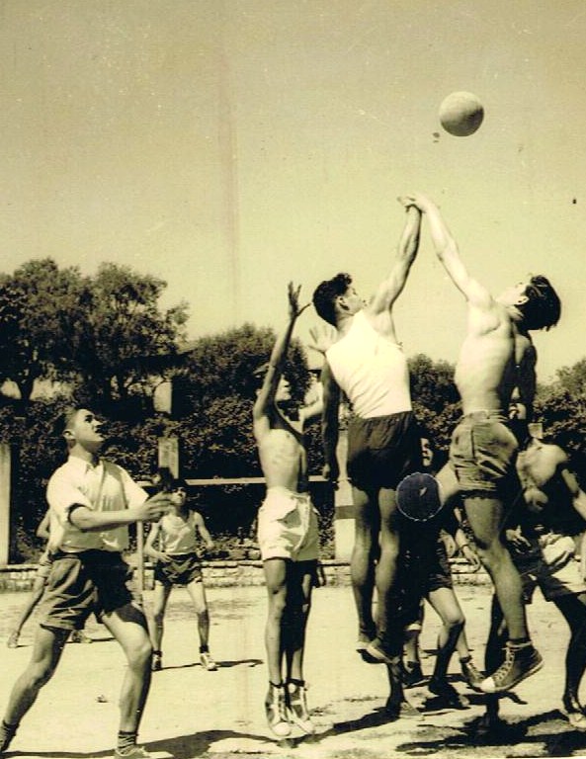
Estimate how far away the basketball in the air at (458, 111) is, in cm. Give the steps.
Endpoints: (438, 114), (484, 114)
Real span ~ 26.4 cm
Apparent span = 484 - 438 = 46 px
Focal length ~ 1030 px
Depth = focal length * real span / apparent span = 1030 * 26.4 / 46 = 591.1 cm
